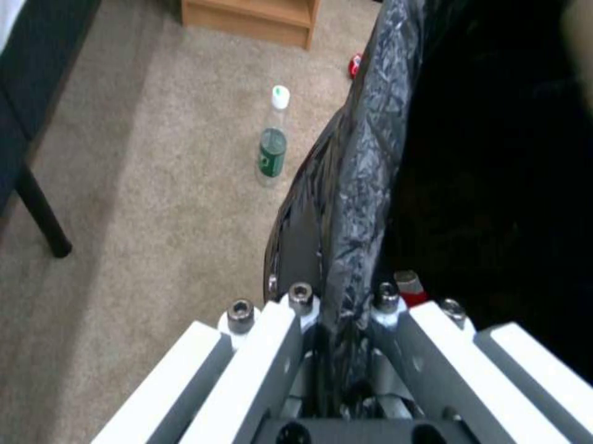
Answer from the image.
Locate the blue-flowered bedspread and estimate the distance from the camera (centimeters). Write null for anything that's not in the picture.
null
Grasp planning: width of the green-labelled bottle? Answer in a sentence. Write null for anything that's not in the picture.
Width-wise, the green-labelled bottle comes in at 5.2 cm.
